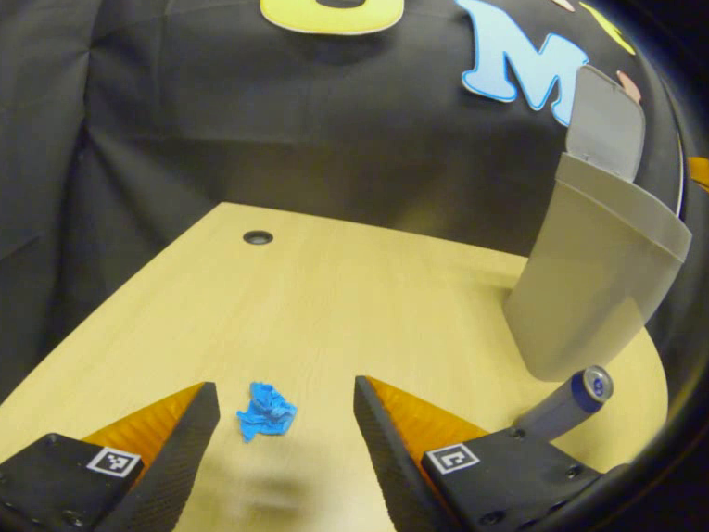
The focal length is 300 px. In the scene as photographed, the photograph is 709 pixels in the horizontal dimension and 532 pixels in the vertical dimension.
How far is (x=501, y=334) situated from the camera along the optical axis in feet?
1.417

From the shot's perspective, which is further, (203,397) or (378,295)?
(378,295)

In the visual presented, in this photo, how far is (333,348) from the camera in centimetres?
34.0

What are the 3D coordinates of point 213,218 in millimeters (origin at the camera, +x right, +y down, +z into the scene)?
(-302, -120, 583)

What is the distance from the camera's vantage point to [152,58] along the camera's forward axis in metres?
0.427

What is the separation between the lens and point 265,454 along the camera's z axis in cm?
20.2

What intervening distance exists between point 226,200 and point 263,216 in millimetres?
126

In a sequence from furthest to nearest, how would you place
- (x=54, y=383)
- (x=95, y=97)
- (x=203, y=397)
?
(x=95, y=97), (x=54, y=383), (x=203, y=397)

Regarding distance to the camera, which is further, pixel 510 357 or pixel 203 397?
pixel 510 357

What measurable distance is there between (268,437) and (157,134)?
773mm

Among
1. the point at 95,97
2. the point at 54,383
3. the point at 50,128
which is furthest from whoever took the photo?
the point at 95,97

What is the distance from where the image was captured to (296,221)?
2.095 feet

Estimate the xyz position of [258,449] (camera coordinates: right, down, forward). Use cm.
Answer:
(-7.3, 18.6, 20.5)

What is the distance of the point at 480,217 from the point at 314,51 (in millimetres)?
554

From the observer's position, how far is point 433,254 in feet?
2.055

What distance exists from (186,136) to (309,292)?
1.754 ft

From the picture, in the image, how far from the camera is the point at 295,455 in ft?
0.688

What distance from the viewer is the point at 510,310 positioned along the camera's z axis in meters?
0.466

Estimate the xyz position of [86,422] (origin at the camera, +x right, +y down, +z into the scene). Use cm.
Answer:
(-23.5, 17.6, 15.3)

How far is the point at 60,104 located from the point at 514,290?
1124 mm

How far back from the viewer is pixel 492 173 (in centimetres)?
57.9

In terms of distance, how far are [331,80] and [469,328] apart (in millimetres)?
582
